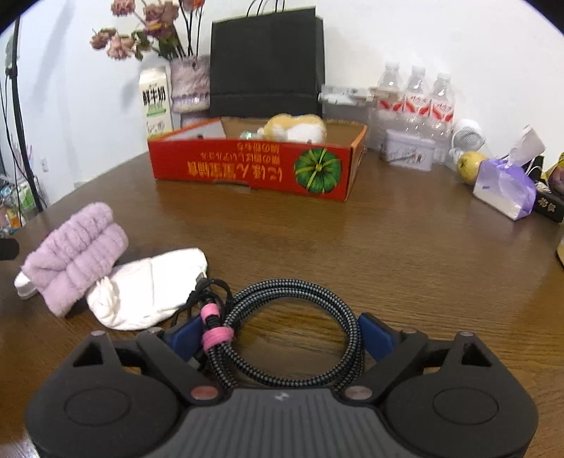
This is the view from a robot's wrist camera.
Query: depth of the surface at (x=218, y=230)
(Unit: centimeters)
Result: 26.1 centimetres
Query: How far from the camera would you say the surface at (x=200, y=187) is, in centimeters?
Result: 35.5 centimetres
Query: Give me the depth of the surface at (x=106, y=80). (Unit: centimeters)
Result: 63.9 centimetres
Query: Measure how far the surface at (x=106, y=147) and the surface at (x=210, y=342) are from each other. (Unit: centimeters)
Result: 108.1 centimetres
Query: Between the surface at (x=106, y=147) and the surface at (x=210, y=342), which is further from where the shot was taken?
Result: the surface at (x=106, y=147)
